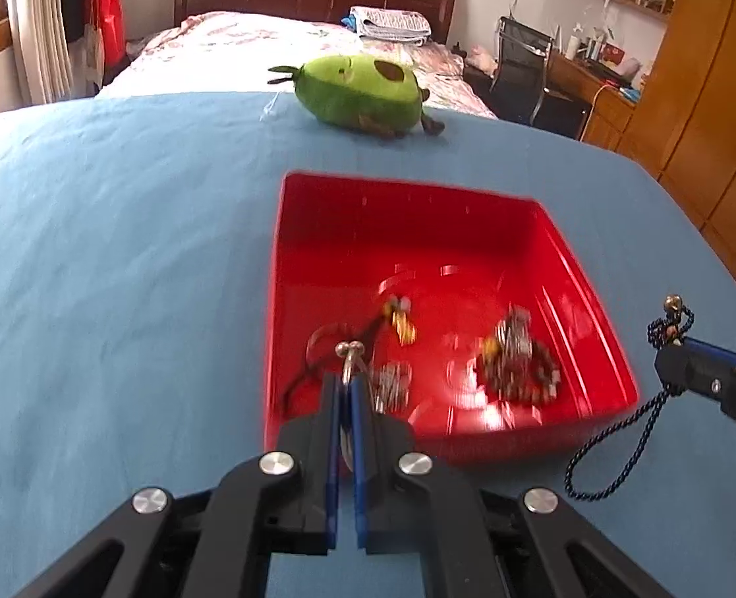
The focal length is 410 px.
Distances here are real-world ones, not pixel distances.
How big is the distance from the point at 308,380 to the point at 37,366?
0.702ft

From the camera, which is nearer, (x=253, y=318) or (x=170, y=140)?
(x=253, y=318)

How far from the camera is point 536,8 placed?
2230 millimetres

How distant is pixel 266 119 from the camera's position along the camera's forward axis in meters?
0.526

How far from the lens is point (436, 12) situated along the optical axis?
85.75 inches

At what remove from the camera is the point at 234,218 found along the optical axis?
374 millimetres

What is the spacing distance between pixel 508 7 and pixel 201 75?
2.235 meters

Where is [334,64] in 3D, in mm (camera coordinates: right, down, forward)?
(-41, -315, 479)

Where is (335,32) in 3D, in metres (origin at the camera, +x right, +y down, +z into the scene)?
(-0.167, -1.518, 1.950)

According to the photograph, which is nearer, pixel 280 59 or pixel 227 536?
pixel 227 536

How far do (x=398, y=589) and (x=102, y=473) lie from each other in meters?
0.196

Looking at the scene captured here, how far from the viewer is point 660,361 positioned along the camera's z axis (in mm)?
161

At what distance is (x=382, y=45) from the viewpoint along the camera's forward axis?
76.61 inches

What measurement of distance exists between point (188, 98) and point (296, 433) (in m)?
0.646

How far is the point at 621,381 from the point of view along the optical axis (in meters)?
0.255

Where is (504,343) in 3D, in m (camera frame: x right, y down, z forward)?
(0.110, 0.036, 0.312)

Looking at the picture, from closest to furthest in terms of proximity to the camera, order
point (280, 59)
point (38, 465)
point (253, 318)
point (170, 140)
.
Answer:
1. point (38, 465)
2. point (253, 318)
3. point (170, 140)
4. point (280, 59)

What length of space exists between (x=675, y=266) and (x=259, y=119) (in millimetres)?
669

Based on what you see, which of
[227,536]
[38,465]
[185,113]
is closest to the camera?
[227,536]

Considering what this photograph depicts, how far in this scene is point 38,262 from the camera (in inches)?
11.45

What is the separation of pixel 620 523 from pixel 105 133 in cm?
74.2

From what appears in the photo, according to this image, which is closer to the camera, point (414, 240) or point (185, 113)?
point (414, 240)

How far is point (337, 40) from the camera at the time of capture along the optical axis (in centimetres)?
187.8
